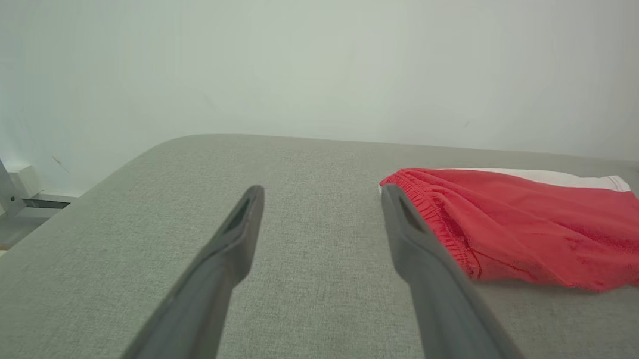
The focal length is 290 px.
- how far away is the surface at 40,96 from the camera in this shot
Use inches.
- 26.9 in
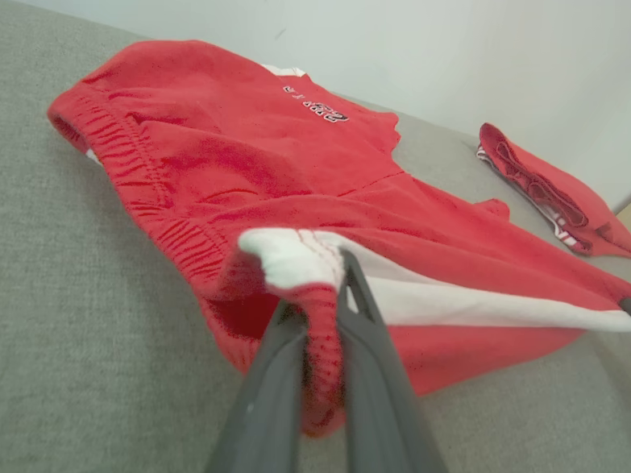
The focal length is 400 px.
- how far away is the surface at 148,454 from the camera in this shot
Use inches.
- 4.8 in
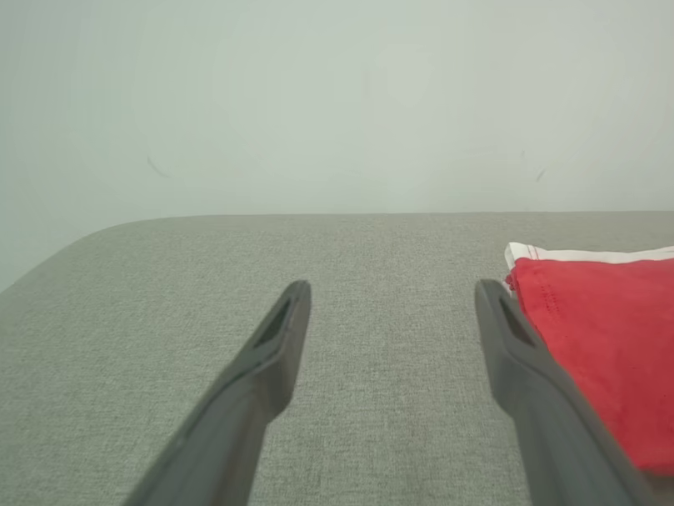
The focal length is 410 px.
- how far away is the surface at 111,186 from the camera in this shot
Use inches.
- 26.0 in
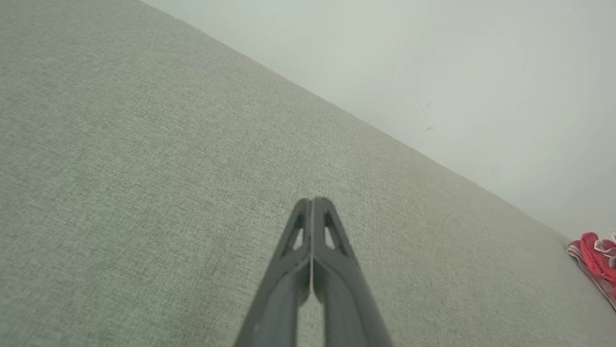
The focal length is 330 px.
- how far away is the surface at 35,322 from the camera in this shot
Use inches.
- 4.9 in
